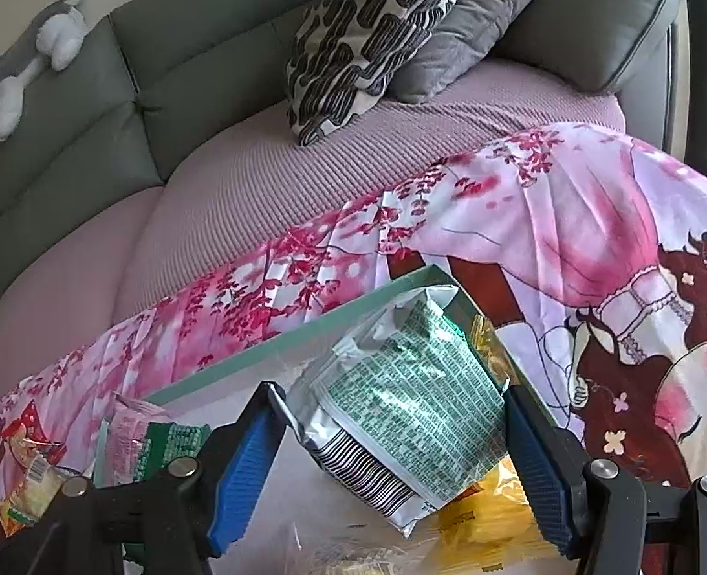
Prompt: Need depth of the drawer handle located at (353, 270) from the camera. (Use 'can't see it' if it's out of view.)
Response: can't see it

